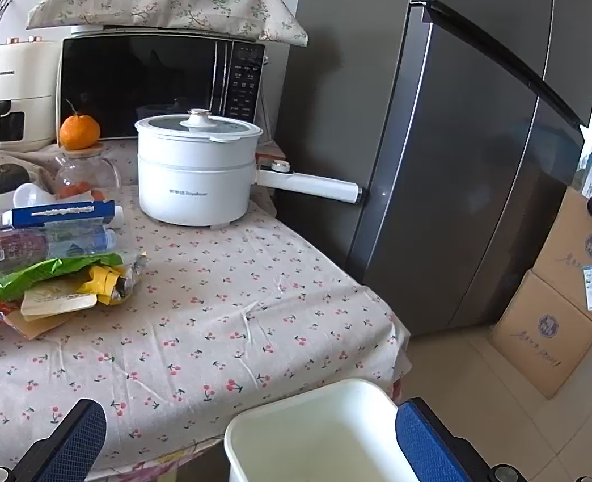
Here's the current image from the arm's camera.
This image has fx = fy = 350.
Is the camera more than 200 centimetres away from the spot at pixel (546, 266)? no
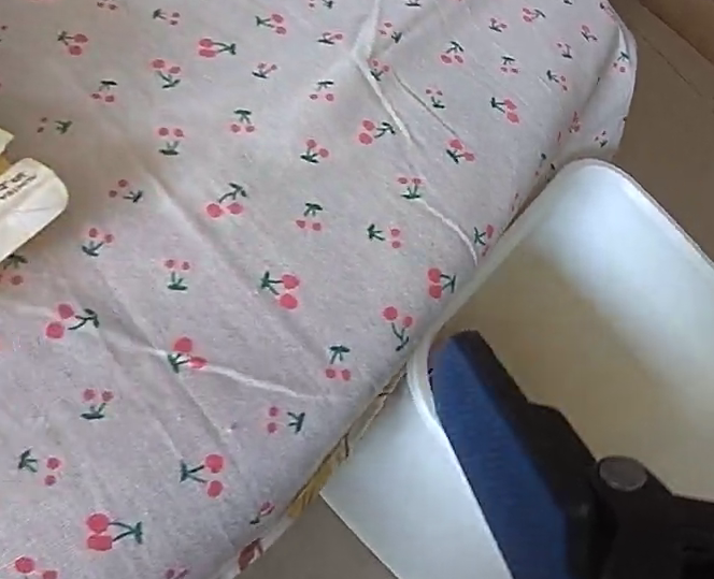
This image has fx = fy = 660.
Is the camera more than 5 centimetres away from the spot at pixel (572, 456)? yes
